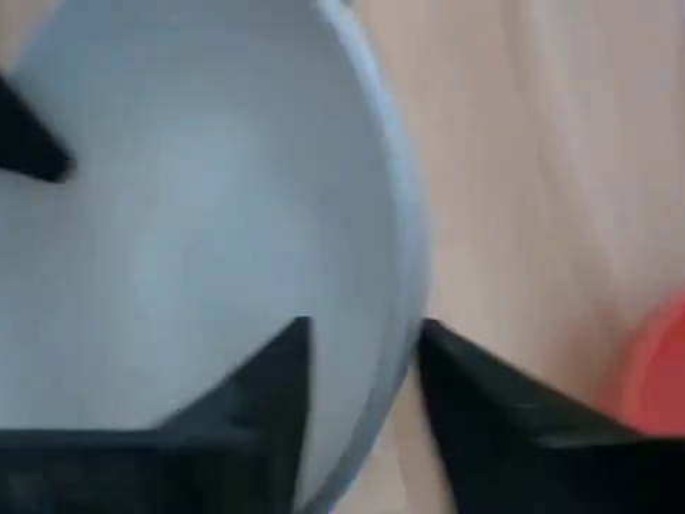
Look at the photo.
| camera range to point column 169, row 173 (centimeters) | 14.4 |
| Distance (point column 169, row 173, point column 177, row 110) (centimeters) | 2.3 |
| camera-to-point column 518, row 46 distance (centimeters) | 29.8 |
